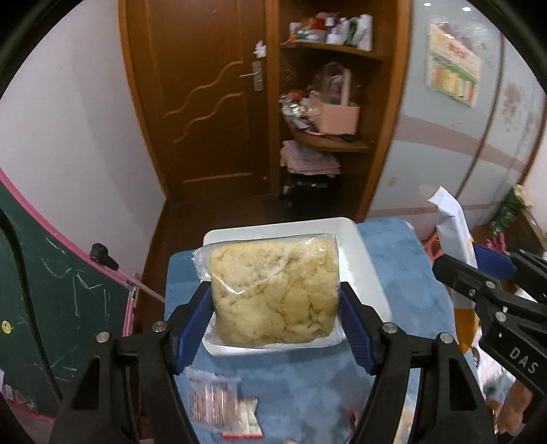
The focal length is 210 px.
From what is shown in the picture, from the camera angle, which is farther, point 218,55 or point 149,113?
point 149,113

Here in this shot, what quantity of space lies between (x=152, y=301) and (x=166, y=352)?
1.264 meters

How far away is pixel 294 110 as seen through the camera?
98.3cm

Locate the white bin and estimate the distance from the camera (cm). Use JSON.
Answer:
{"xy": [362, 260], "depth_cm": 39.1}

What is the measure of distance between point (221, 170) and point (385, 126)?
1.150 m

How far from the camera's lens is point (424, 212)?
1.076 m

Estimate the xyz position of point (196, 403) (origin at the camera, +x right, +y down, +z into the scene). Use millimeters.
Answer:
(-124, 285, 244)

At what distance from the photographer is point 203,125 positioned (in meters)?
1.185

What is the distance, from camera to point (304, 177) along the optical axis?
1.131m

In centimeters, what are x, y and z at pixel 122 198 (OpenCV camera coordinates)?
(-82.1, -18.2, 93.6)

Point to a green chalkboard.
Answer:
(51, 294)

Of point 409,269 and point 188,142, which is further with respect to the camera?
point 188,142

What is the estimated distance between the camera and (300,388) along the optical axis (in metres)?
0.296

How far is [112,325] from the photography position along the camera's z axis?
431 millimetres

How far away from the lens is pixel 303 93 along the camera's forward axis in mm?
976

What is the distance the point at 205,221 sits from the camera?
149.0cm

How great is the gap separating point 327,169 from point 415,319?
2.977 ft

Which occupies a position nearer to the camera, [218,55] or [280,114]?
[218,55]

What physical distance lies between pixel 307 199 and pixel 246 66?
882 millimetres
